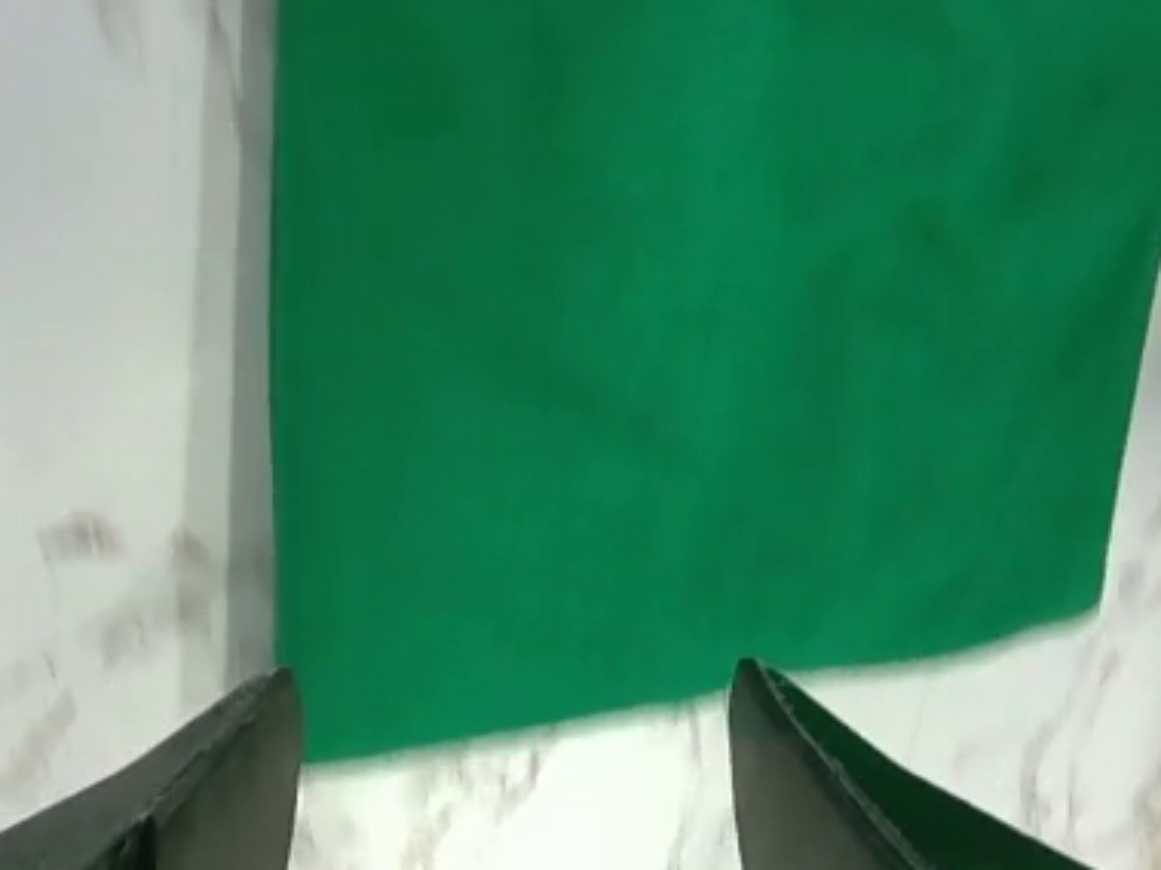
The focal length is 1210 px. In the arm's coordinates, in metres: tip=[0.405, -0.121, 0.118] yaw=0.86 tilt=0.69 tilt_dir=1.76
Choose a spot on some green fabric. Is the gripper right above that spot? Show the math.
Green fabric: pixel (733, 145)
Where the gripper would land: (279, 480)
Gap right in the picture ~ 0.099 m
Gap up in the picture ~ 0.060 m
Picture right, in the arm's axes = (cos(yaw), sin(yaw)) = (cos(0.86), sin(0.86)) = (0.652, 0.758)
Picture up, in the arm's axes = (-sin(yaw), cos(yaw)) = (-0.758, 0.652)
Move = gap right * picture right + gap up * picture up = 0.099 * (0.652, 0.758) + 0.060 * (-0.758, 0.652) = (0.019, 0.114) m
Goal = tip + move = (0.405, -0.121) + (0.019, 0.114) = (0.424, -0.007) m
Length of the move = sqrt(0.019**2 + 0.114**2) = 0.116 m
Lined up (within 0.02 m)? 0.116 >= 0.02, so no
